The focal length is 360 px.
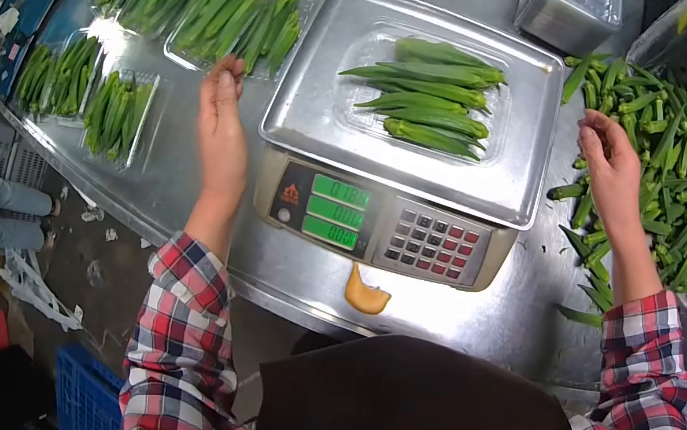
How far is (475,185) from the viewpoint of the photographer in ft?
1.261

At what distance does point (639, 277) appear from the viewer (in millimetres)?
267

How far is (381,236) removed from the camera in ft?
1.457

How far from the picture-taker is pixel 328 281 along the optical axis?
1.605ft

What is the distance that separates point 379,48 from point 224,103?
0.205m

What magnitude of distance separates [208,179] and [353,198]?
182mm

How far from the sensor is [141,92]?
50.4 centimetres

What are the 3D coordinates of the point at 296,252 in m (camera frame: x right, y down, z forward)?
(-0.067, 0.052, 0.497)

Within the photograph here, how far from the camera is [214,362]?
31.1 centimetres

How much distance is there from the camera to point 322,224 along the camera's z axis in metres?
0.462

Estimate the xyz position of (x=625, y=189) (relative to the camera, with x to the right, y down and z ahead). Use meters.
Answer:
(0.275, -0.017, 0.270)

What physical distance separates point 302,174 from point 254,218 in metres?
0.118

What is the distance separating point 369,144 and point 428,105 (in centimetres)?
8.0

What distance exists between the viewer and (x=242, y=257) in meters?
0.503

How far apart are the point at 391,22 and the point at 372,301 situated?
0.357m

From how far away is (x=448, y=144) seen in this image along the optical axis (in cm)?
36.2

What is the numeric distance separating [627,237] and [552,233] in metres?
0.199

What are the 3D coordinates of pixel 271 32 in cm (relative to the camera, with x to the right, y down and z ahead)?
(-12.0, -27.2, 48.8)
